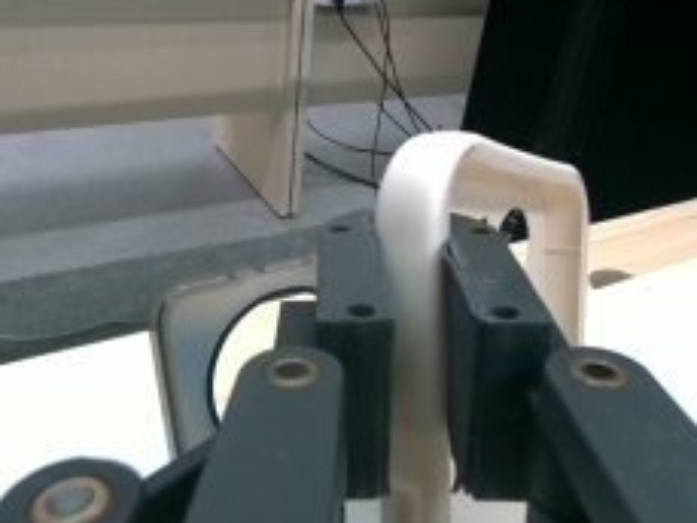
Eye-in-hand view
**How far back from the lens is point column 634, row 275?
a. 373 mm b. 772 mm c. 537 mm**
c

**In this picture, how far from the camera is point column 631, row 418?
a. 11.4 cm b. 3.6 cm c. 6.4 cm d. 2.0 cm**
c

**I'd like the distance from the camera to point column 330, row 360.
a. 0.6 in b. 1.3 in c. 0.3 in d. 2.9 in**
d

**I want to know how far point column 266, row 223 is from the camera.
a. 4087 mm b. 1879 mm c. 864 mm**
b

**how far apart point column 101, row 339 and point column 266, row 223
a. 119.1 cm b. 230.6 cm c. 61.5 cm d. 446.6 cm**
c

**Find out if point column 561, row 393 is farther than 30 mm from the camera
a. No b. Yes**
b

